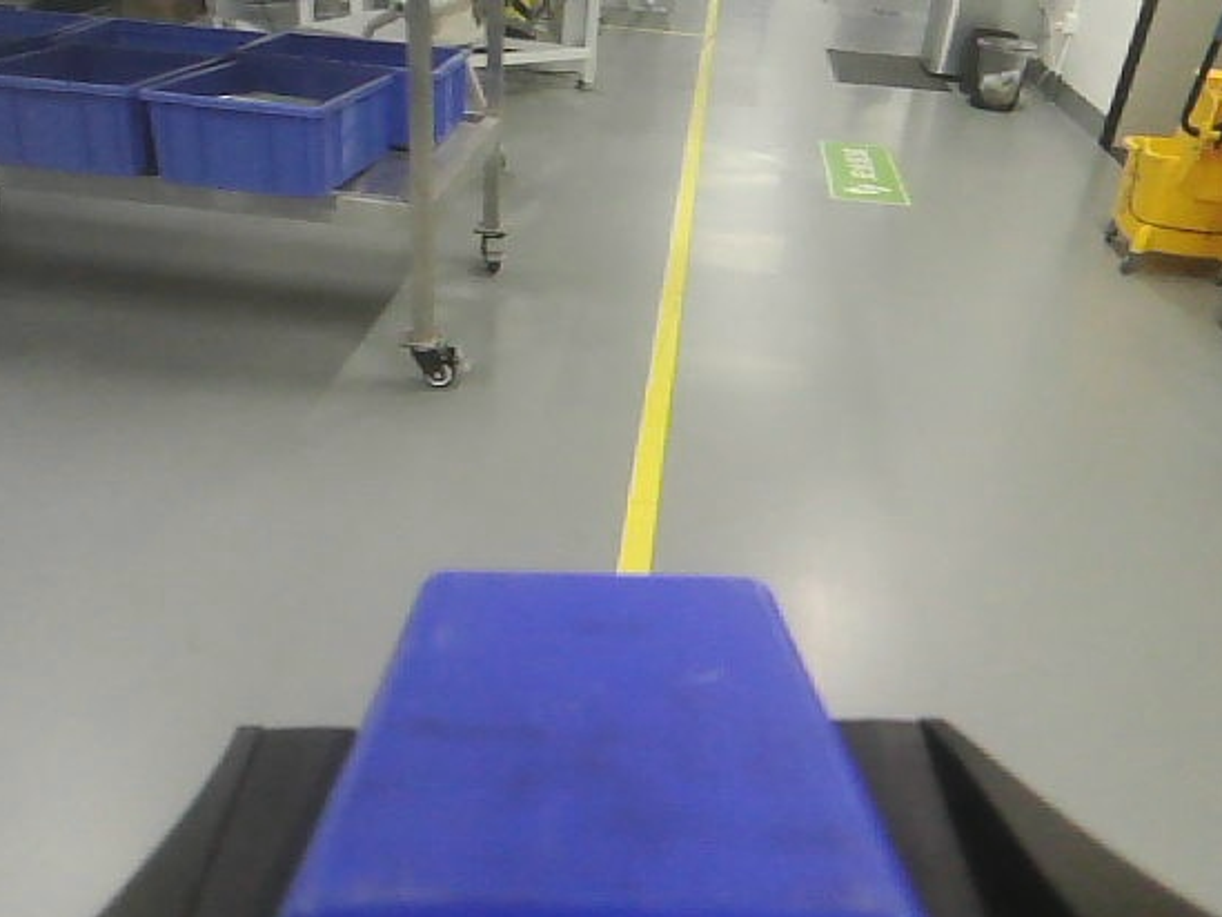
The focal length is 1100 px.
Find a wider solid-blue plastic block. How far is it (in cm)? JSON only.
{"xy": [599, 846], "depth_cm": 8.3}
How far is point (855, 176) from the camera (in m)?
3.800
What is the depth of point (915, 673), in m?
1.628
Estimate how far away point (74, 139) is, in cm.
202.9
